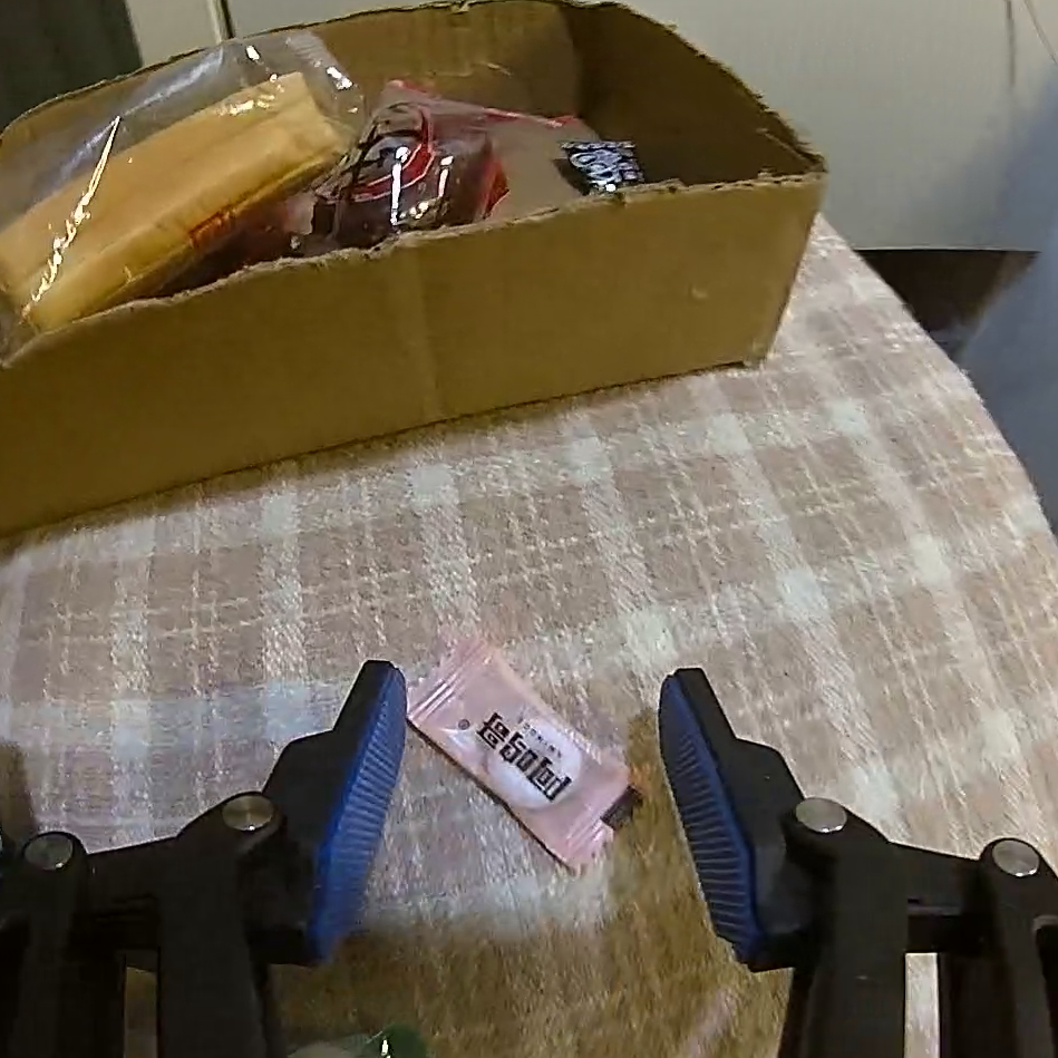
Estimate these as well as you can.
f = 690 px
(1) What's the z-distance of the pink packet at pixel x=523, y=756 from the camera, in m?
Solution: 0.125m
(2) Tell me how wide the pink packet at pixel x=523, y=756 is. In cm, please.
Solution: 2.0cm
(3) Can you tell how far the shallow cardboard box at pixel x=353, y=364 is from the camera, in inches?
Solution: 5.6in
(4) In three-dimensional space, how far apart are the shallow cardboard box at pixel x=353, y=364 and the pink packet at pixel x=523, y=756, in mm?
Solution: 88mm
